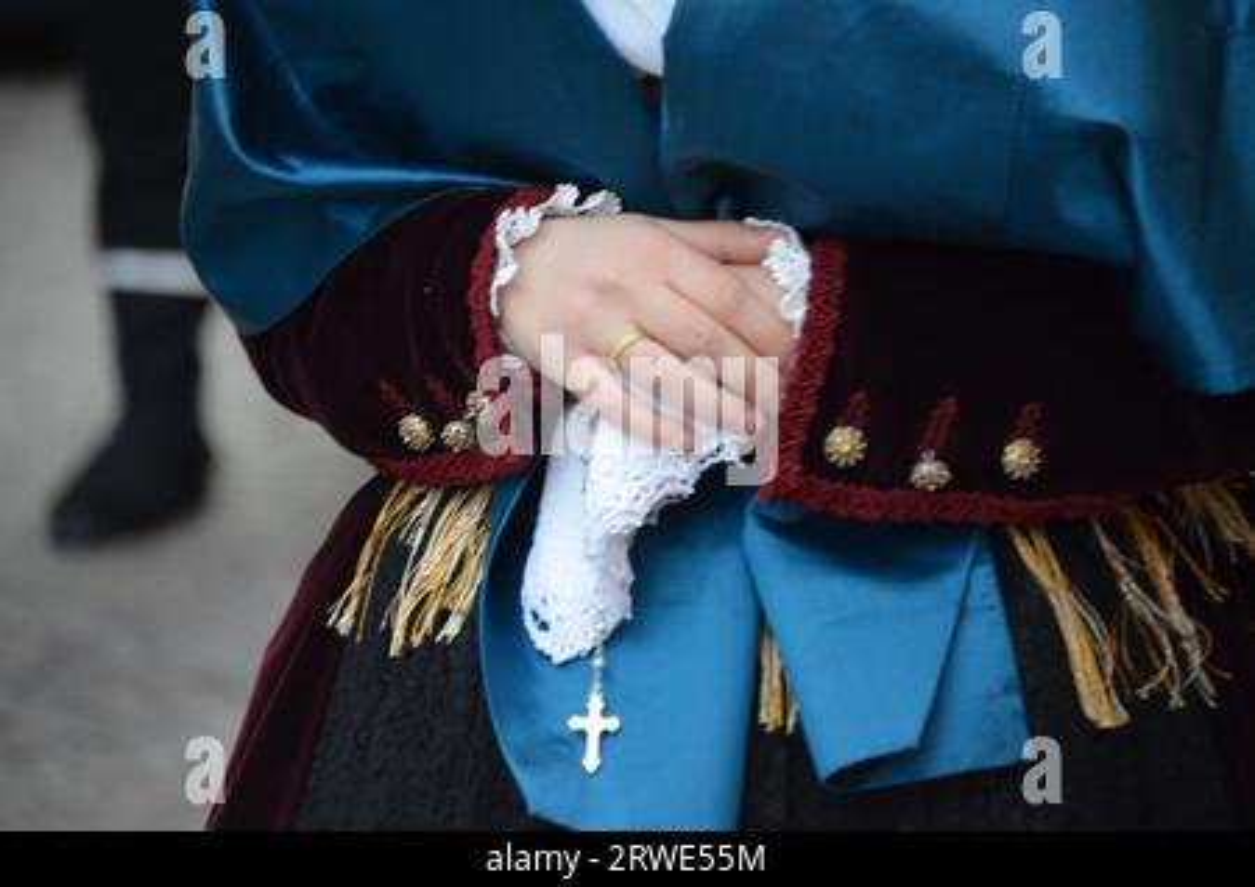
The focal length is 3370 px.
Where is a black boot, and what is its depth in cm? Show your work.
Position in the image: (143, 430)
Endpoints: (115, 536), (179, 299)
Size in the image = sqrt((179 - 115)^2 + (536 - 299)^2) = 245 px
True size: about 27.1 cm
Depth = focal length * true size / size in the image = 3370 * 27.1 / 245 = 372.8 cm
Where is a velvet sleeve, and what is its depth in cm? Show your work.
Position in the image: (400, 344)
Endpoints: (361, 456), (461, 191)
Size in the image = sqrt((461 - 361)^2 + (456 - 191)^2) = 283 px
True size: about 14.9 cm
Depth = focal length * true size / size in the image = 3370 * 14.9 / 283 = 177.4 cm
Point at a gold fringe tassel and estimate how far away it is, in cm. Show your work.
Position in the image: (1075, 631)
Endpoints: (1030, 528), (1119, 726)
Size in the image = sqrt((1119 - 1030)^2 + (726 - 528)^2) = 217 px
True size: about 11.0 cm
Depth = focal length * true size / size in the image = 3370 * 11.0 / 217 = 170.8 cm
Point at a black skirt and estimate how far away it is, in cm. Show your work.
Position in the image: (472, 787)
Endpoints: (322, 737), (1250, 754)
Size in the image = sqrt((1250 - 322)^2 + (754 - 737)^2) = 928 px
True size: about 47.8 cm
Depth = focal length * true size / size in the image = 3370 * 47.8 / 928 = 173.6 cm
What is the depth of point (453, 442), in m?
1.772
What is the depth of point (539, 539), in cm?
176.1
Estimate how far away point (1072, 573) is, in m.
1.732
